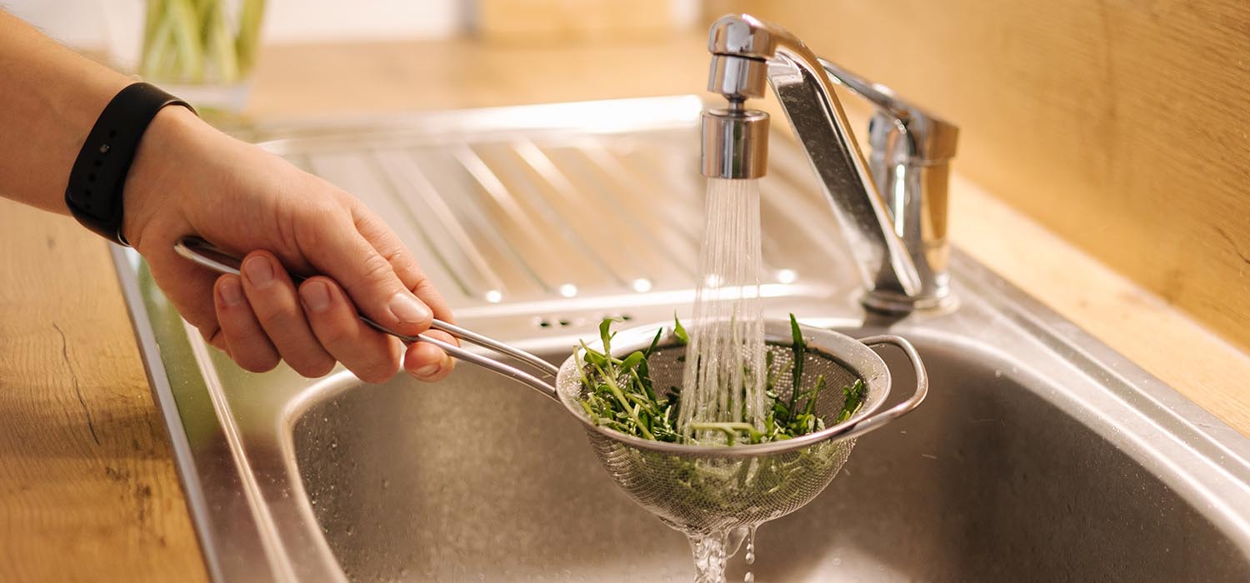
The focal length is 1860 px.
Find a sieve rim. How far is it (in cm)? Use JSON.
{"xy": [772, 336], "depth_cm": 76.9}
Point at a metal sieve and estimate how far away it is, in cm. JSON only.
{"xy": [700, 468], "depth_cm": 68.6}
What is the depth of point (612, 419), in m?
0.714
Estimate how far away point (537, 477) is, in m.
0.845
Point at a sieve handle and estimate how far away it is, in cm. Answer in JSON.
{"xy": [492, 365], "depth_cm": 70.5}
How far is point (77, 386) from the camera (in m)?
0.782
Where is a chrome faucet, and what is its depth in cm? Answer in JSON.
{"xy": [837, 159], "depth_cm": 77.8}
